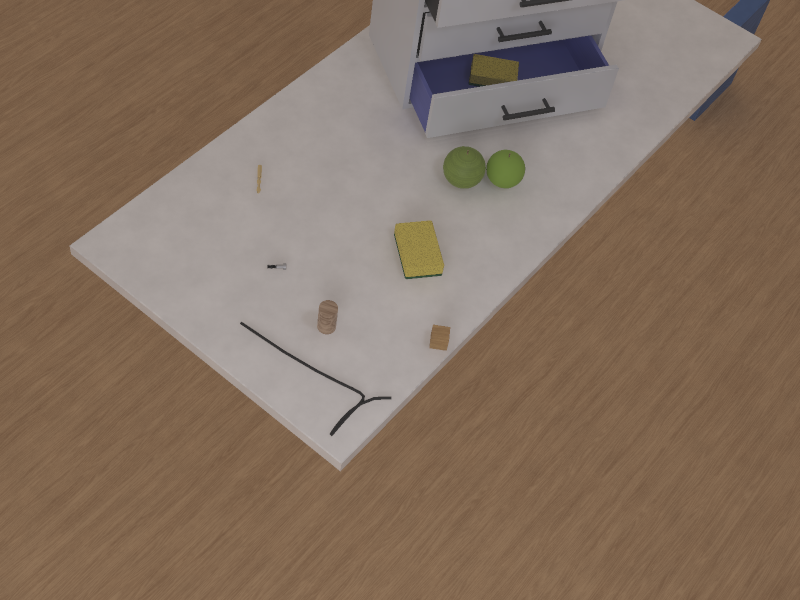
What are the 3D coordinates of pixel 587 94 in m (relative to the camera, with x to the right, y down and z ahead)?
(0.387, -0.424, 2.413)

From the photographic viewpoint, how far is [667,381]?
3.226 metres

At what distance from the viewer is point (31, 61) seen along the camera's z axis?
3.666 m

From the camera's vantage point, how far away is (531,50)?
2.544 metres

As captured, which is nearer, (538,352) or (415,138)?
(415,138)

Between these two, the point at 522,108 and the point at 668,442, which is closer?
the point at 522,108

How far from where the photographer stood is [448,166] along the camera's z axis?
7.432 ft

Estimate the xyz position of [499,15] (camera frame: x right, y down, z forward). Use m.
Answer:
(0.187, -0.535, 2.201)

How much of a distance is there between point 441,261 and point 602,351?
1224 millimetres

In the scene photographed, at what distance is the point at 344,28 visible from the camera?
3.909 metres

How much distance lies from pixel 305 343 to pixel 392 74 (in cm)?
67.8

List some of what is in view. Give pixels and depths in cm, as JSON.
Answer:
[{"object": "cube", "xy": [439, 337], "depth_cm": 206.1}]

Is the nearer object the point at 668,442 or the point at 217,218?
the point at 217,218

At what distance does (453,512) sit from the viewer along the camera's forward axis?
2.927m

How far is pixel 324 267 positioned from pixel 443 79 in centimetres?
55.4

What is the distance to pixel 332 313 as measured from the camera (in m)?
2.034

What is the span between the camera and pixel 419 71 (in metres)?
2.339

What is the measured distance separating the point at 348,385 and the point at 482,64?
0.820 metres
